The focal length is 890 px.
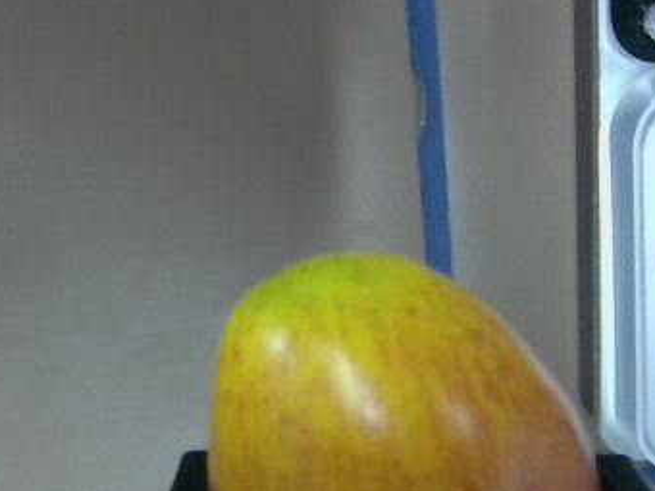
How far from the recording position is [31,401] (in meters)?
0.312

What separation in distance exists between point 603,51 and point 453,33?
49 millimetres

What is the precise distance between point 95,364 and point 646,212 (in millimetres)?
194

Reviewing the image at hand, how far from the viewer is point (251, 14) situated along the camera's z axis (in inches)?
11.25

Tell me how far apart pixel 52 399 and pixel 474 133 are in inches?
6.87

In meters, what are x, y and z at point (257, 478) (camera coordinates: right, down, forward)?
(-0.010, 0.034, 0.131)

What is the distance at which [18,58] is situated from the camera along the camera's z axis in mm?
276

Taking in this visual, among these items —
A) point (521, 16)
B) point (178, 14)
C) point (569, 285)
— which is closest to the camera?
point (178, 14)

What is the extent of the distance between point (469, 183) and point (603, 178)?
0.151 feet

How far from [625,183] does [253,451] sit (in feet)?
0.668

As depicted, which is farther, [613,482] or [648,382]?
[648,382]

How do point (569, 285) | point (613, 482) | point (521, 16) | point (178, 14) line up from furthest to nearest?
point (569, 285) > point (521, 16) > point (178, 14) > point (613, 482)

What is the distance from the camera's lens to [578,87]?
0.314 metres

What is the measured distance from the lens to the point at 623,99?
296 millimetres

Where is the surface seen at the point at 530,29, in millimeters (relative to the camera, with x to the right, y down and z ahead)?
(70, -74, 305)

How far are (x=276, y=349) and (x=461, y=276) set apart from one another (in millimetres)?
202

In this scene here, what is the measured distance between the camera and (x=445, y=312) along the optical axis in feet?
0.459

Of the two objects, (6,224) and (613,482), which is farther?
(6,224)

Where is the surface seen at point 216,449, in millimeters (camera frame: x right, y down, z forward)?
(-17, 32, 142)

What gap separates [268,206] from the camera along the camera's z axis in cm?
30.7

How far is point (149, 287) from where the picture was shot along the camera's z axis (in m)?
0.308

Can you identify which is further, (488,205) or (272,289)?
(488,205)

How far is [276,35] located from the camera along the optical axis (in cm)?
28.9
